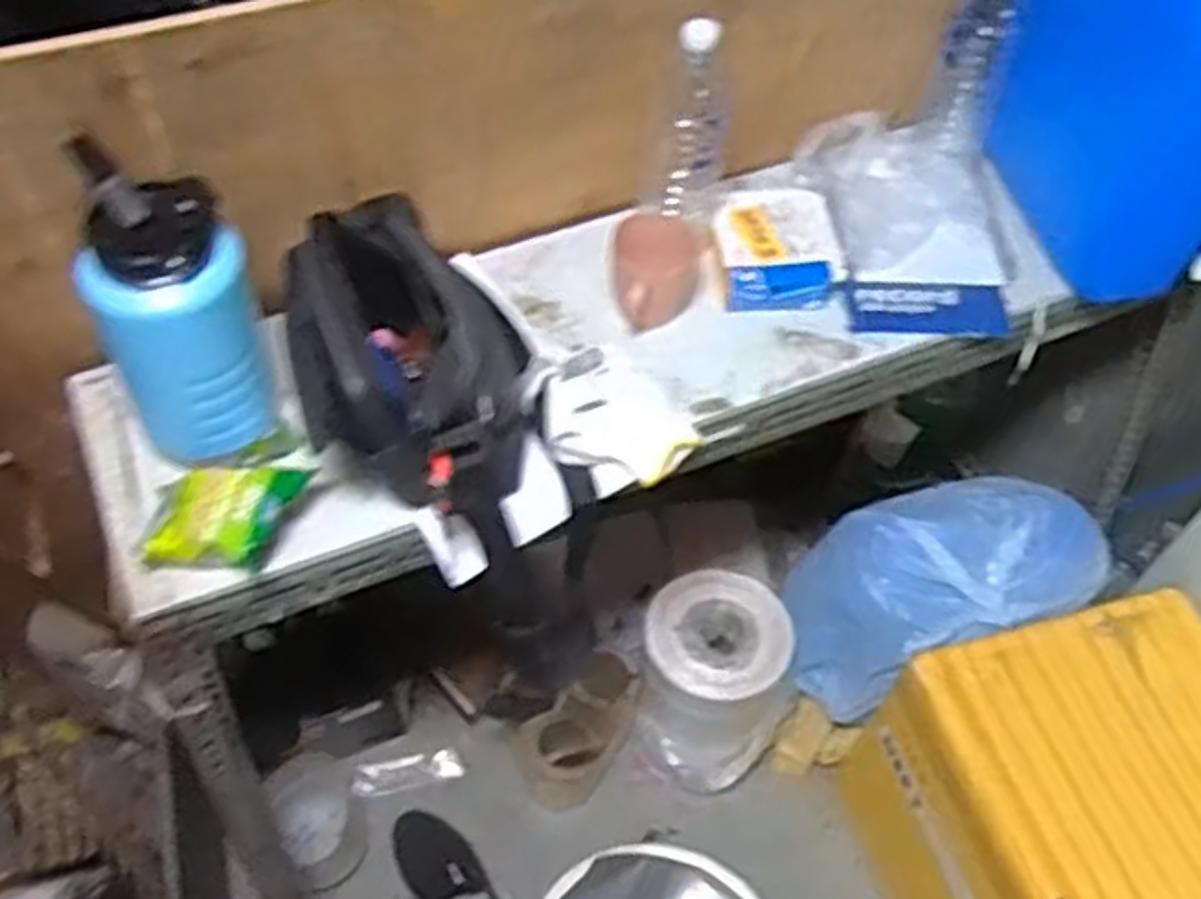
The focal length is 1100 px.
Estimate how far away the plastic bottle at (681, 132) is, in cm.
106.6
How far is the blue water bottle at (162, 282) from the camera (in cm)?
91.1
